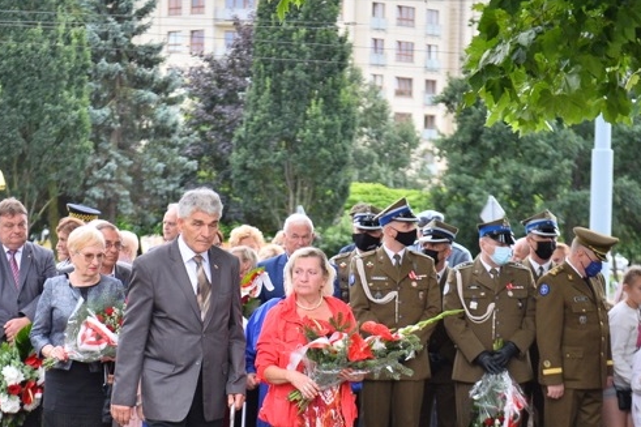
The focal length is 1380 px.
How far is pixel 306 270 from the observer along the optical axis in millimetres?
8688

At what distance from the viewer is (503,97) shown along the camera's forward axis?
8747mm

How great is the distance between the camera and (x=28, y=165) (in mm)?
46428

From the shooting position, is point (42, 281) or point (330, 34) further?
point (330, 34)

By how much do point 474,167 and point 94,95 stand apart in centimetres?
1683

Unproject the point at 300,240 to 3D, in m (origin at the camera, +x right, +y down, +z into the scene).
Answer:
(-0.16, 0.23, 11.38)

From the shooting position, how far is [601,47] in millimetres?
8201

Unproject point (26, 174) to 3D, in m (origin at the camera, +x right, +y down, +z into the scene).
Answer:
(-9.92, -1.32, 46.48)

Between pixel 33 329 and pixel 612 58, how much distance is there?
431 cm

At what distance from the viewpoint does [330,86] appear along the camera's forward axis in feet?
159

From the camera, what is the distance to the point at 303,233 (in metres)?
11.4

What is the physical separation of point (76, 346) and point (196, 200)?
1545mm

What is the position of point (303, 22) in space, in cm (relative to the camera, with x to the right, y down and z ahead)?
(-59, -660, 4801)

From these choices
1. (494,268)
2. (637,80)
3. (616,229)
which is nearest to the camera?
(637,80)

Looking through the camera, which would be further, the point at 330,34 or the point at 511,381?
the point at 330,34

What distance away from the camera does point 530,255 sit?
11486mm

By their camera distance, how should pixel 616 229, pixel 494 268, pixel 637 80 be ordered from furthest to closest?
pixel 616 229, pixel 494 268, pixel 637 80

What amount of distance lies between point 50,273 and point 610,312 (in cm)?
457

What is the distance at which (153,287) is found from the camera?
326 inches

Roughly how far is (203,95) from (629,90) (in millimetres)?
44518

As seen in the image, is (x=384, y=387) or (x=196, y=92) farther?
(x=196, y=92)

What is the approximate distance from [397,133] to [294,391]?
198ft

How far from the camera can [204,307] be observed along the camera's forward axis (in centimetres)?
837
